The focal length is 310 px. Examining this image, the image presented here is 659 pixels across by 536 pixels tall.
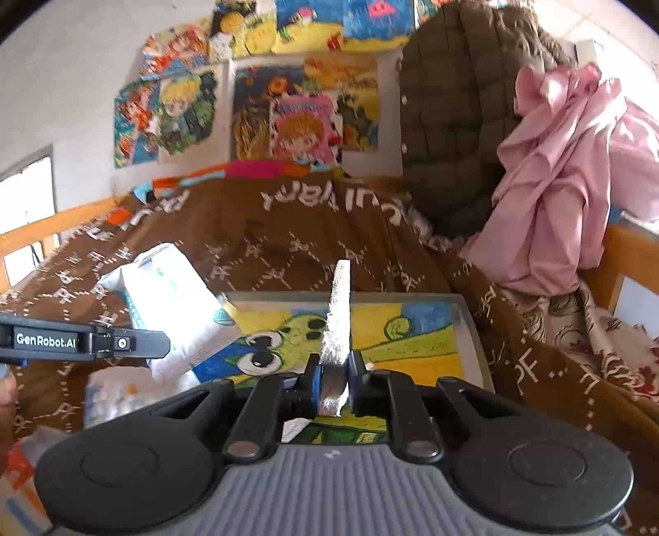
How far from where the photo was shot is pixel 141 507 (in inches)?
1.31

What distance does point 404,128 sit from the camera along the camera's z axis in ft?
2.381

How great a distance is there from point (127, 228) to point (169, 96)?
2.328 ft

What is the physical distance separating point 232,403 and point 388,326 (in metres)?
0.328

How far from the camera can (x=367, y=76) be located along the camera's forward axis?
0.899 metres

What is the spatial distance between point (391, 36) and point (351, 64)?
0.639ft

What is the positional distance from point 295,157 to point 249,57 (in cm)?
45.0

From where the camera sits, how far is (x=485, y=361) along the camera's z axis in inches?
10.40

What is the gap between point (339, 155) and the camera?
1007 millimetres

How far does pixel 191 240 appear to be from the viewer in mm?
546

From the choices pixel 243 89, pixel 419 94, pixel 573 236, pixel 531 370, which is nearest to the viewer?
pixel 531 370

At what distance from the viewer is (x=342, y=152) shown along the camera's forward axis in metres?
1.003

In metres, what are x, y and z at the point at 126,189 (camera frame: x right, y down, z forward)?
(-0.881, -0.418, 1.036)

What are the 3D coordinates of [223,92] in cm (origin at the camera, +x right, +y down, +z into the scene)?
(-40.9, -72.1, 91.6)

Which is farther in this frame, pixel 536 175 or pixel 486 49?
pixel 486 49

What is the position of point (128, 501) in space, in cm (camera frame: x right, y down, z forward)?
(-3.5, 3.7, 3.3)

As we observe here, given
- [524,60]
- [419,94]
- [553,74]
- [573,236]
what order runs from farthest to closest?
1. [419,94]
2. [524,60]
3. [553,74]
4. [573,236]

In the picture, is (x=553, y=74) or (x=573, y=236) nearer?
(x=573, y=236)

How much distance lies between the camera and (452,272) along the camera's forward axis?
0.442m

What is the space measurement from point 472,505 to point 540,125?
1.735 ft

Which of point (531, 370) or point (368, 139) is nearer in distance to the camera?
point (531, 370)

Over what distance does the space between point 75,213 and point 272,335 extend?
2.526 ft

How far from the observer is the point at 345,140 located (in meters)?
0.987
